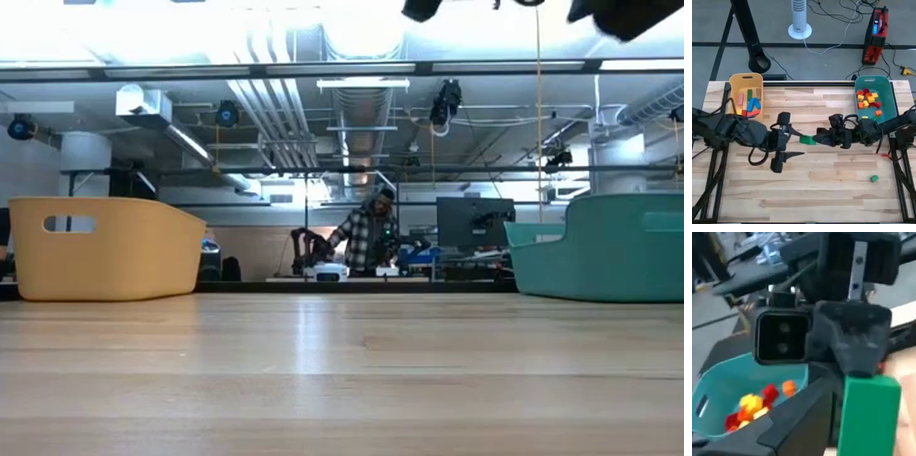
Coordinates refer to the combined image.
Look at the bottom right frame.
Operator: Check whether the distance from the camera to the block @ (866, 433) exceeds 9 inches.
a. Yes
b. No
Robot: b. No
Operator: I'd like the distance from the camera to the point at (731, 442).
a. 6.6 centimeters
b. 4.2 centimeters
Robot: a. 6.6 centimeters
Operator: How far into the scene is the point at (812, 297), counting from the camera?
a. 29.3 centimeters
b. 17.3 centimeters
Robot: a. 29.3 centimeters
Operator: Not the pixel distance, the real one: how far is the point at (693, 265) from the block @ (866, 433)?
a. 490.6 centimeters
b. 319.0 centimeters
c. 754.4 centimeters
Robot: a. 490.6 centimeters
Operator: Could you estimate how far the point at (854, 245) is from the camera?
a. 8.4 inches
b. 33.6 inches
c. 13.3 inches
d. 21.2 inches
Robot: a. 8.4 inches
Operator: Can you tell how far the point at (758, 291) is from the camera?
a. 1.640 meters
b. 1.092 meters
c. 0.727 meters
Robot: b. 1.092 meters
